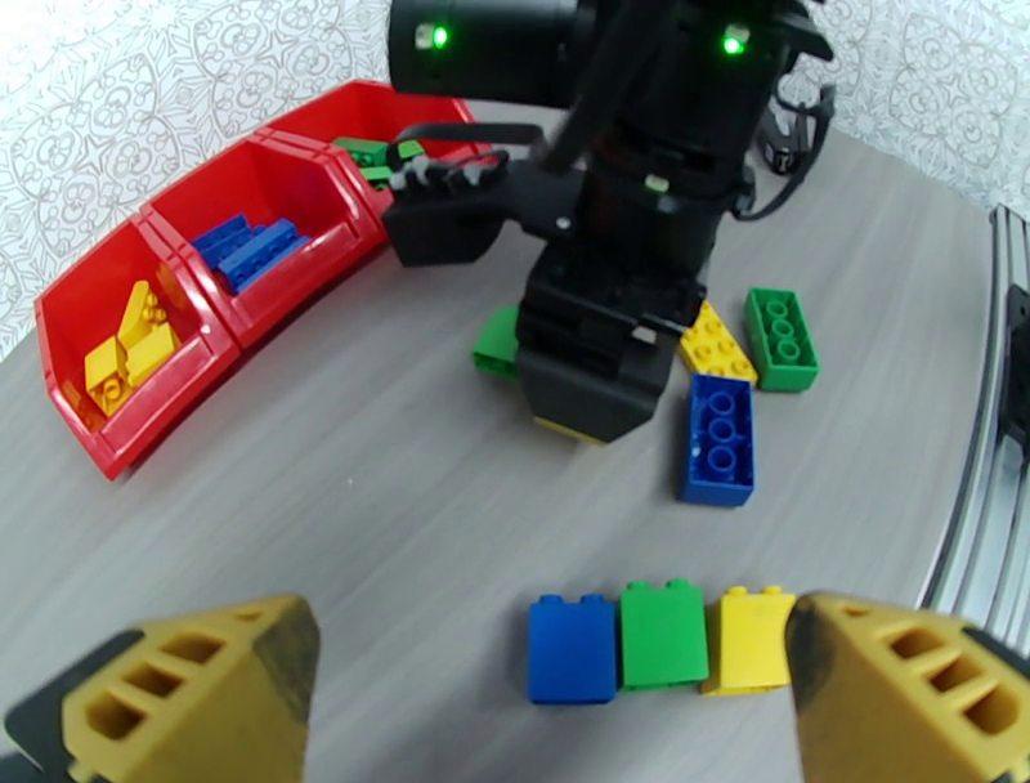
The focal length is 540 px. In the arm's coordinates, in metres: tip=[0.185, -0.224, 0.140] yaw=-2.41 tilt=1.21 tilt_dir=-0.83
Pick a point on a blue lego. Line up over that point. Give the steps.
Blue lego: at (573, 638)
Going straight down, the gripper lands at: (551, 701)
Gap right in the image ≈ 0.009 m
Gap up in the image ≈ 0.025 m
Image right, in the arm's axes = (cos(yaw), sin(yaw)) = (cos(-2.41), sin(-2.41)) = (-0.744, -0.668)
Image up, in the arm's axes = (-sin(yaw), cos(yaw)) = (0.668, -0.744)
Move = gap right × image right + gap up × image up = 0.009 × (-0.744, -0.668) + 0.025 × (0.668, -0.744) = (0.010, -0.025) m
Goal = tip + move = (0.185, -0.224) + (0.010, -0.025) = (0.195, -0.249) m
Length of the move = √(0.010² + (-0.025)²) = 0.027 m
Lined up before moving (within 0.02 m)? 0.027 ≥ 0.02, so no
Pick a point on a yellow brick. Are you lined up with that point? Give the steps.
Yellow brick: at (710, 349)
Going straight down, the gripper lands at: (551, 701)
Gap right in the image ≈ 0.092 m
Gap up in the image ≈ 0.180 m
Image right, in the arm's axes = (cos(yaw), sin(yaw)) = (cos(-2.41), sin(-2.41)) = (-0.744, -0.668)
Image up, in the arm's axes = (-sin(yaw), cos(yaw)) = (0.668, -0.744)
Move = gap right × image right + gap up × image up = 0.092 × (-0.744, -0.668) + 0.180 × (0.668, -0.744) = (0.052, -0.195) m
Goal = tip + move = (0.185, -0.224) + (0.052, -0.195) = (0.237, -0.419) m
Length of the move = √(0.052² + (-0.195)²) = 0.202 m
Lined up (within 0.02 m)? 0.202 ≥ 0.02, so no
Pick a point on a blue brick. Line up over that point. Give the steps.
Blue brick: at (269, 246)
Going straight down, the gripper lands at: (551, 701)
Gap right in the image ≈ -0.194 m
Gap up in the image ≈ 0.271 m
Image right, in the arm's axes = (cos(yaw), sin(yaw)) = (cos(-2.41), sin(-2.41)) = (-0.744, -0.668)
Image up, in the arm's axes = (-sin(yaw), cos(yaw)) = (0.668, -0.744)
Move = gap right × image right + gap up × image up = -0.194 × (-0.744, -0.668) + 0.271 × (0.668, -0.744) = (0.325, -0.072) m
Goal = tip + move = (0.185, -0.224) + (0.325, -0.072) = (0.510, -0.296) m
Length of the move = √(0.325² + (-0.072)²) = 0.333 m
Lined up before moving (within 0.02 m)? 0.333 ≥ 0.02, so no
